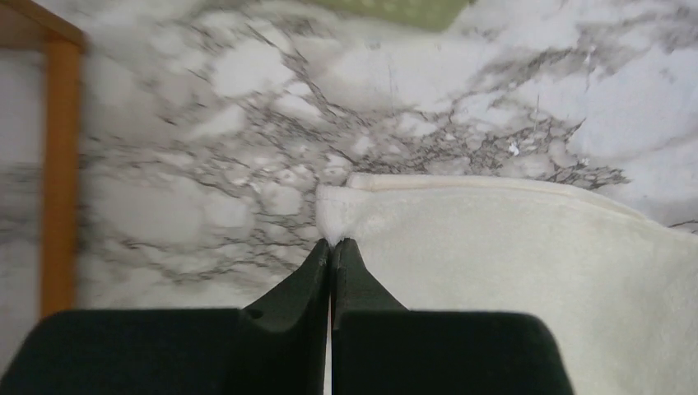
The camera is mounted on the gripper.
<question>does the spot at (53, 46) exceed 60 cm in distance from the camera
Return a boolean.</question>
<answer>False</answer>
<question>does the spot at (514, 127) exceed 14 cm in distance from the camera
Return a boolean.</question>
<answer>True</answer>
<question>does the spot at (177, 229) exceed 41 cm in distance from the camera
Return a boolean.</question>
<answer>False</answer>
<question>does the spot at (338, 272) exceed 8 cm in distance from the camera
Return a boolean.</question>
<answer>True</answer>
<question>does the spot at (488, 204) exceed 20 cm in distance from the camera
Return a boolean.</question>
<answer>True</answer>
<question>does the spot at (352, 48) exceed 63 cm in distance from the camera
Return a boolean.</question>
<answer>False</answer>
